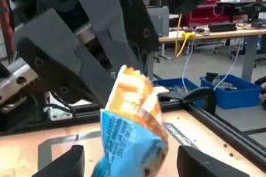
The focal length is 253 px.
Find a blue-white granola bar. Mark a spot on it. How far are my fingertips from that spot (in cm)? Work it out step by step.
Where the fingertips would meet: at (132, 156), depth ≈ 10.9 cm
Blue-white granola bar: at (125, 149), depth ≈ 8.2 cm
Forward = object depth - fingertip depth = 8.2 - 10.9 = -2.7 cm
Right of the fingertips ≈ -0.5 cm
Down from the fingertips ≈ -0.6 cm
Distance = √(forward² + right² + down²) = √((-2.7)² + (-0.5)² + (-0.6)²) = 2.8 cm
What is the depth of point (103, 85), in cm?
11.7
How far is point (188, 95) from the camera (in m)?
0.618
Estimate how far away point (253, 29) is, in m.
2.472
